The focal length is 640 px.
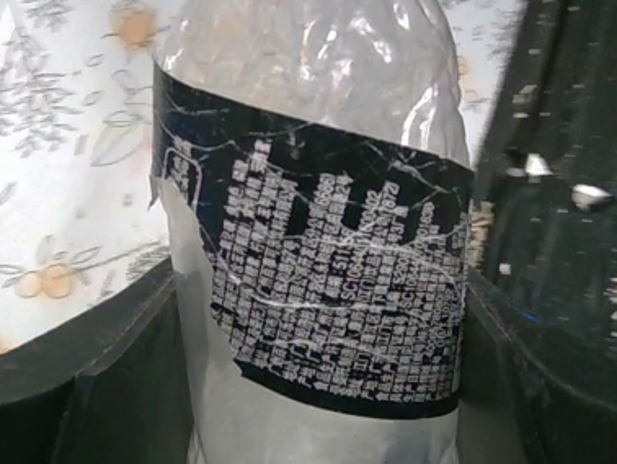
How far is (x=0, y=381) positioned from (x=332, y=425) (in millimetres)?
45

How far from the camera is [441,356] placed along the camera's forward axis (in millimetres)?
100

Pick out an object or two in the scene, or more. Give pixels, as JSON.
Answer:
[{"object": "clear bottle", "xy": [310, 280]}]

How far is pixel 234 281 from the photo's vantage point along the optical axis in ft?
0.31

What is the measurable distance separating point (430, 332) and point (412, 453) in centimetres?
1.9

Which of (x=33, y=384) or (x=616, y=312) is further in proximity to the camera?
(x=616, y=312)

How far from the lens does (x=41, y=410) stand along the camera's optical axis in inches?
2.54

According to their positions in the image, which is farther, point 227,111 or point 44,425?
point 227,111

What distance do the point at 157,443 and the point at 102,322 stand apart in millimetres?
23

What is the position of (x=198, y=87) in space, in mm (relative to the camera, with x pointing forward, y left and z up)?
(90, 15, 20)

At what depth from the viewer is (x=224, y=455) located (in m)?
0.10

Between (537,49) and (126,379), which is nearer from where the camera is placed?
(126,379)

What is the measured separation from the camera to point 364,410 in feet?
0.31

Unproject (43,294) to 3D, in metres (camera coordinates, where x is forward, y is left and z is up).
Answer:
(0.241, 0.098, -0.023)

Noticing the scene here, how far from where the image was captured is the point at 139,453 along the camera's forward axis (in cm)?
9.7

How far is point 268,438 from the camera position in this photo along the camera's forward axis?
0.10m

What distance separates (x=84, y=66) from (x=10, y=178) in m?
0.05

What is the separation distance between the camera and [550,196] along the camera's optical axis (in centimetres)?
27.6
